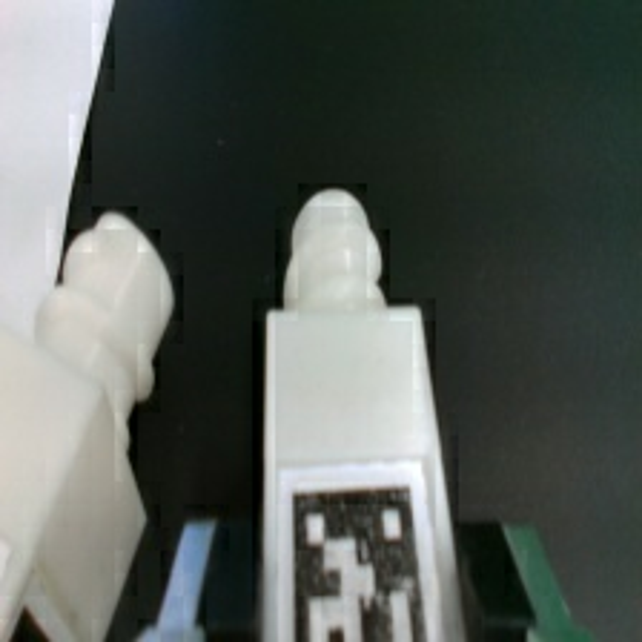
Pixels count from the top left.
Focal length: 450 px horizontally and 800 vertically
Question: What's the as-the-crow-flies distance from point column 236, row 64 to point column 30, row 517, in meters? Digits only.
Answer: 0.124

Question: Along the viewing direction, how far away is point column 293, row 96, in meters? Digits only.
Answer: 0.163

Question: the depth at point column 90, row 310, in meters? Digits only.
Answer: 0.085

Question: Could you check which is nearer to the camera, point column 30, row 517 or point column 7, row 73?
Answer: point column 30, row 517

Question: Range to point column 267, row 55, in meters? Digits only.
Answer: 0.172

